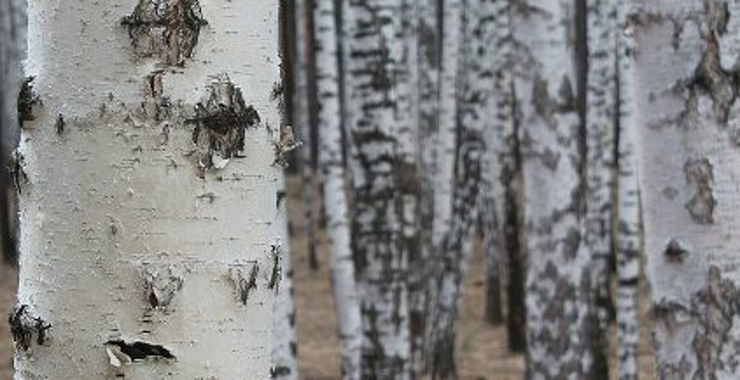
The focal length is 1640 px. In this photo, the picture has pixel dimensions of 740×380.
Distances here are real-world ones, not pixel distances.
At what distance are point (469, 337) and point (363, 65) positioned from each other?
32.0ft

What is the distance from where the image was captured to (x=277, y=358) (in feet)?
21.2

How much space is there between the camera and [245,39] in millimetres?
1563

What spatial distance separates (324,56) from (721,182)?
16.9 feet

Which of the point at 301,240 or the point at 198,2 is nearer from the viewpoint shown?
the point at 198,2

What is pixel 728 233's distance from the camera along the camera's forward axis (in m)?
3.57

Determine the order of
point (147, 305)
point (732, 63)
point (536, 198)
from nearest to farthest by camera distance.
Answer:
point (147, 305)
point (732, 63)
point (536, 198)

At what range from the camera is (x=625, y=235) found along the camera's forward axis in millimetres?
11143

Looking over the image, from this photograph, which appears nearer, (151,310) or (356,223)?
(151,310)

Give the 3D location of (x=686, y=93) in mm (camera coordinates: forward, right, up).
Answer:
(3585, 680, 207)

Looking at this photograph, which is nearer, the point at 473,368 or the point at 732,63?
the point at 732,63

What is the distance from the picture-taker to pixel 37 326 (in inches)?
61.2

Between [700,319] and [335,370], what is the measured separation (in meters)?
11.9

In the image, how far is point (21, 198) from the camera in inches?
62.9

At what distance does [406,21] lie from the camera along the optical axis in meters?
14.9

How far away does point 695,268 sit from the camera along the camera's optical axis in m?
3.60

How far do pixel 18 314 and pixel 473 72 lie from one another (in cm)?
813

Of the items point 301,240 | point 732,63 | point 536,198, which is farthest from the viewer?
point 301,240

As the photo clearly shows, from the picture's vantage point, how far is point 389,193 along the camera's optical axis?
296 inches

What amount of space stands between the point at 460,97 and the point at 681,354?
9.37m

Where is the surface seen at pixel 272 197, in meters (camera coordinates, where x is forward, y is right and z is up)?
(1.62, -0.10, -0.01)

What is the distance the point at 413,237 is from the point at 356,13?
110 centimetres

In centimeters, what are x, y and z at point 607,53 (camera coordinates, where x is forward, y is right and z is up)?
(1063, 152, 87)
